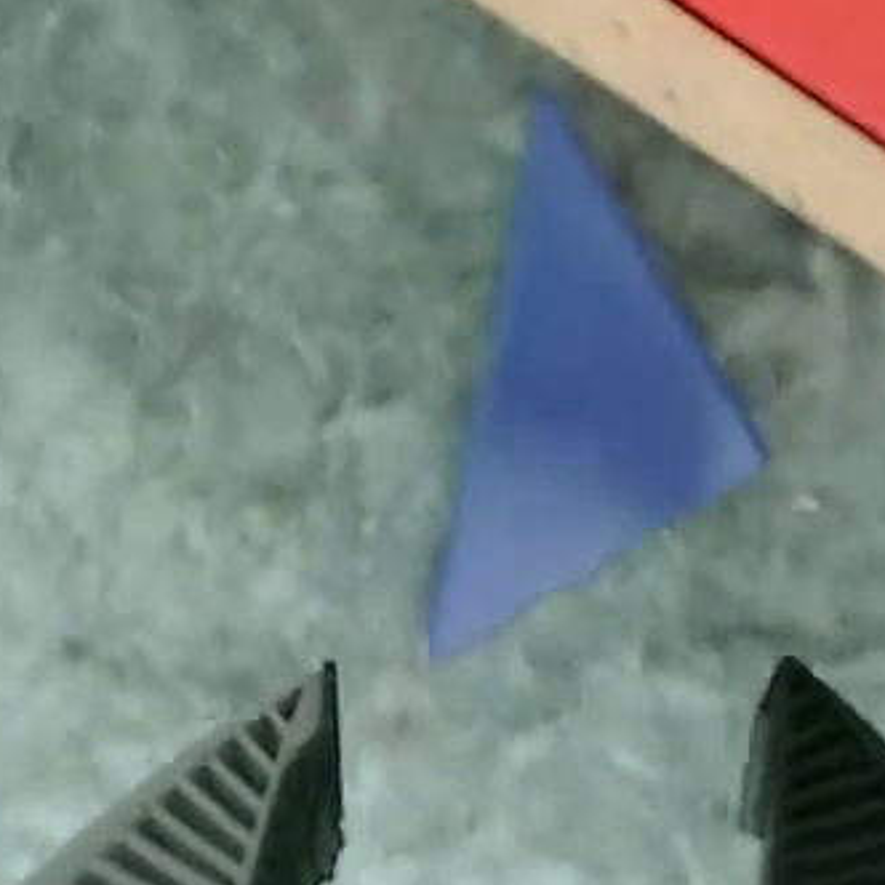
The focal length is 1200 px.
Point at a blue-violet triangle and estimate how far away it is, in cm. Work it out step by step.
Position in the image: (593, 419)
Endpoints: (487, 375), (758, 431)
Size in pixels = sqrt((758 - 487)**2 + (431 - 375)**2) = 277 px
Real size ~ 3.2 cm
Depth = focal length * real size / size in pixels = 1200 * 3.2 / 277 = 13.9 cm
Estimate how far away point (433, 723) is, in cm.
16.1
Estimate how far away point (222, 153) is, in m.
0.137
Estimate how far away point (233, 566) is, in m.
0.155
